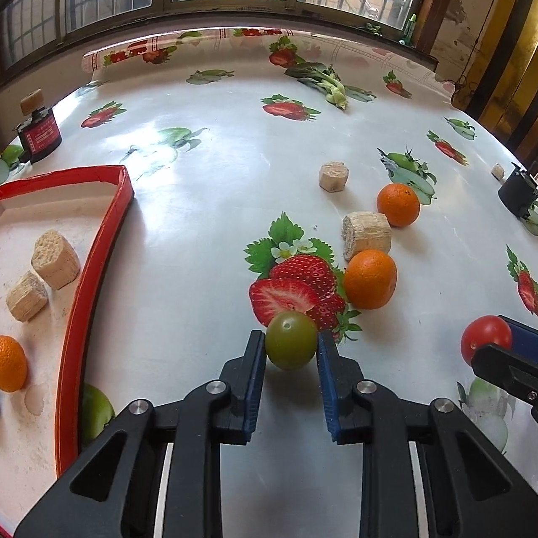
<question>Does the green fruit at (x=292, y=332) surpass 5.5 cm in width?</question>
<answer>No</answer>
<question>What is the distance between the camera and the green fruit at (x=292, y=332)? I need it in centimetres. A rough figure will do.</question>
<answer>Approx. 11 cm</answer>
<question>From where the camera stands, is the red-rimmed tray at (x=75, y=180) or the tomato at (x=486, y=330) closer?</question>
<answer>The tomato</answer>
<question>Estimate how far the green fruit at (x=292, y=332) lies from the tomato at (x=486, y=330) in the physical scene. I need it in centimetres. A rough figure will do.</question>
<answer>Approx. 10 cm</answer>
